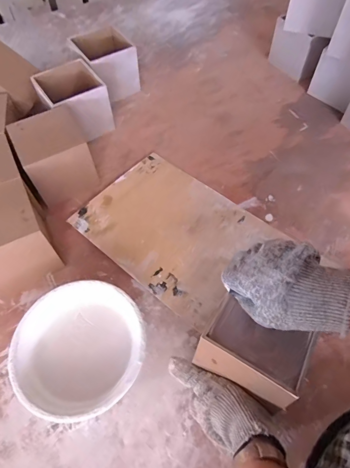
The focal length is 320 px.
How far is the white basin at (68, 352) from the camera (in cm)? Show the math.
Edge pixels: (76, 281), (76, 423)
True size: about 19.4 cm
Size in pixels = 423 - 281 = 142 px
Depth = focal length * true size / size in pixels = 320 * 19.4 / 142 = 43.7 cm
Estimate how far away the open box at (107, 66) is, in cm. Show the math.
Edge pixels: (91, 31), (136, 93)
True size: about 17.4 cm
Size in pixels = sqrt((136 - 91)^2 + (93 - 31)^2) = 77 px
Depth = focal length * true size / size in pixels = 320 * 17.4 / 77 = 72.3 cm
